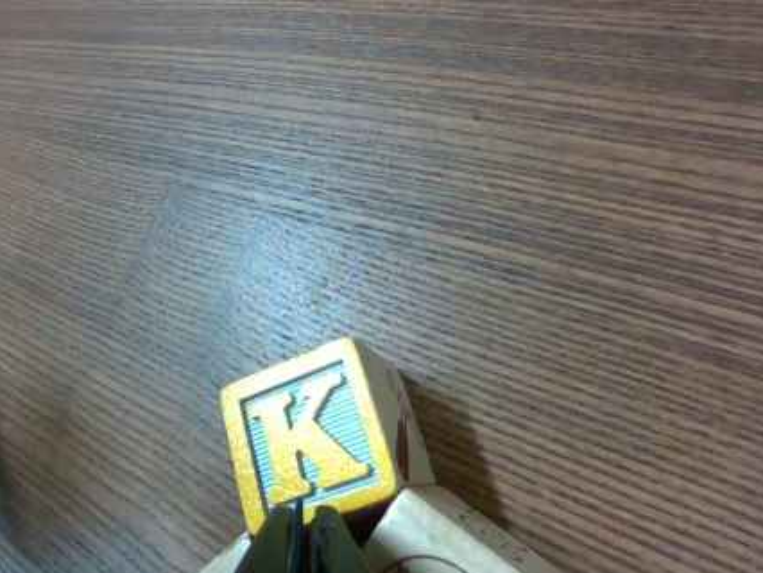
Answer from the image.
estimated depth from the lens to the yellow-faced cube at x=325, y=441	103 millimeters
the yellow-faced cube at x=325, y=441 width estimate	36 millimeters
